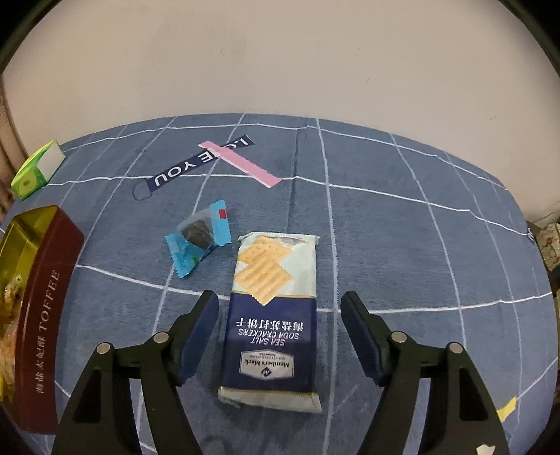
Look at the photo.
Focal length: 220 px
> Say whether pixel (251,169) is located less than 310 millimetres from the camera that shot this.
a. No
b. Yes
b
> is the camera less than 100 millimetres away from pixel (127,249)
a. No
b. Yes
a
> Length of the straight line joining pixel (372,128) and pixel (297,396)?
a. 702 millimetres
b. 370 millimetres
b
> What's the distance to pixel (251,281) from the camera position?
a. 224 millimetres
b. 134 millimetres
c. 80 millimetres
b
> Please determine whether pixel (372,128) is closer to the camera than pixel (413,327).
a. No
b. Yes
a
